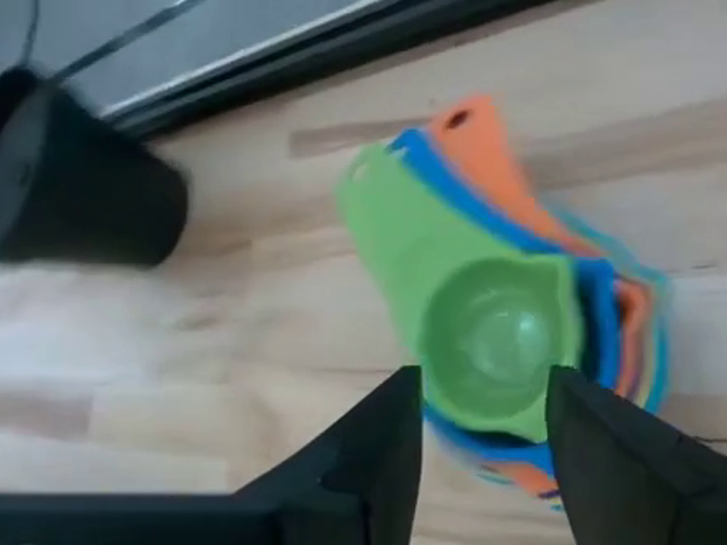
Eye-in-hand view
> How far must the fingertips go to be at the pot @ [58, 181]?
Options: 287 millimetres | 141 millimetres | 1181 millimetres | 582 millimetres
287 millimetres
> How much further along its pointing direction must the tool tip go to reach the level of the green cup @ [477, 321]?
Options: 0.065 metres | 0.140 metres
0.065 metres
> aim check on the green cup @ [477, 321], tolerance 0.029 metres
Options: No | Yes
Yes
